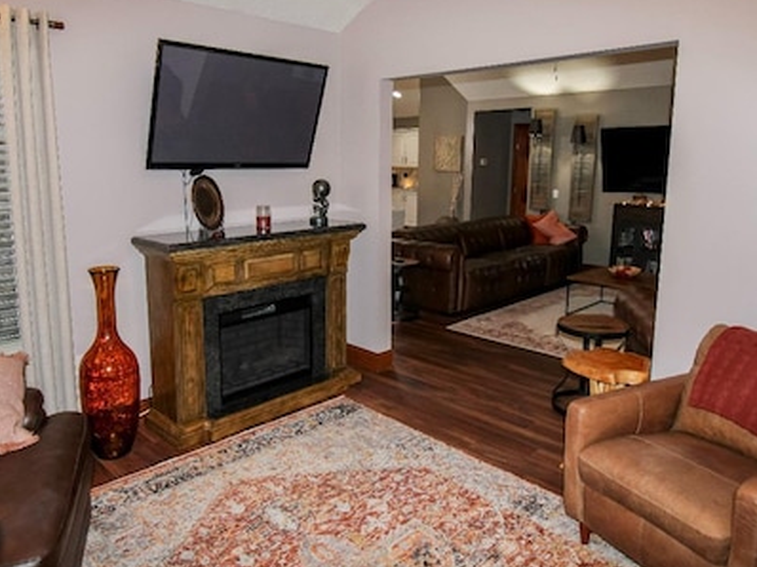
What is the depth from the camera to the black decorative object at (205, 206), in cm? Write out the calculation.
Opposite edges: (204, 174), (210, 231)
Physical span parallel to the image plane ≈ 34.9 cm
Span in pixels = √((210 − 204)² + (231 − 174)²) = 57 px
Focal length ≈ 580 px
Depth = focal length × physical span ÷ span in pixels = 580 × 34.9 ÷ 57 = 355.1 cm
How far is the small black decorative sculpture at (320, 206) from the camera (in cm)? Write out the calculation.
Opposite edges: (321, 178), (319, 227)
Physical span parallel to the image plane ≈ 33.9 cm
Span in pixels = √((321 − 319)² + (227 − 178)²) = 49 px
Depth = focal length × physical span ÷ span in pixels = 580 × 33.9 ÷ 49 = 401.3 cm
